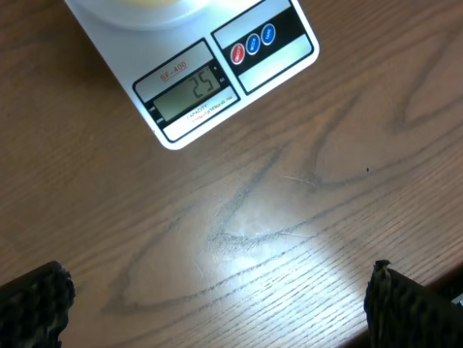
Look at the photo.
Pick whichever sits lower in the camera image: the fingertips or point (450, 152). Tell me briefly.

In the camera image, the fingertips appear lower than point (450, 152).

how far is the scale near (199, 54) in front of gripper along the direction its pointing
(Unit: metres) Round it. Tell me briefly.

The axial distance from the jaws to the scale near (199, 54) is 0.19 m.

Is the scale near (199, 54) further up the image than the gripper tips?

Yes.

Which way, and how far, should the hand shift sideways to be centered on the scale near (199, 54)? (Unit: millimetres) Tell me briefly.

The left/right gap between the gripper fingers and the scale near (199, 54) measures 18 mm left.

